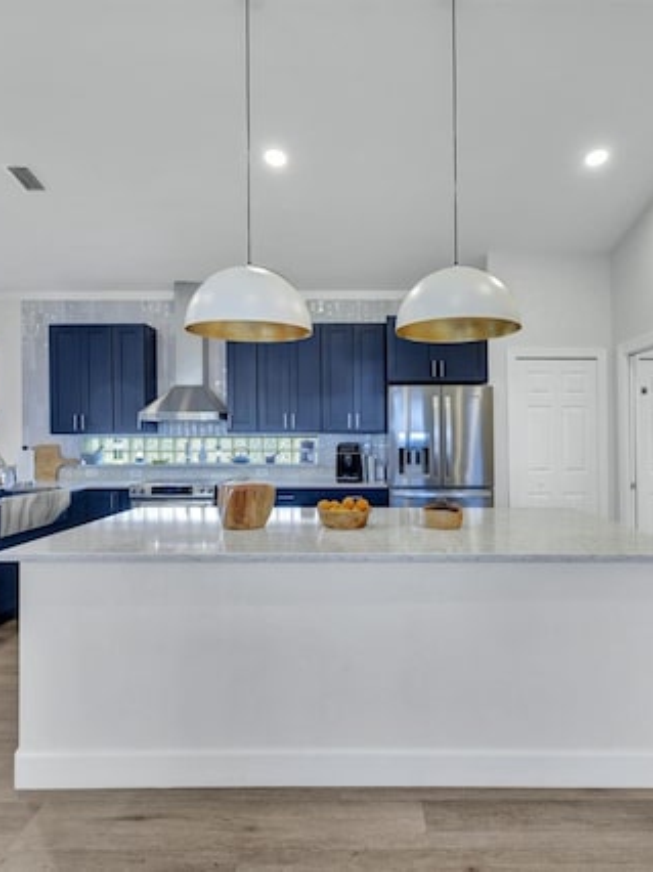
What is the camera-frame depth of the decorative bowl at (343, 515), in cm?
260.2
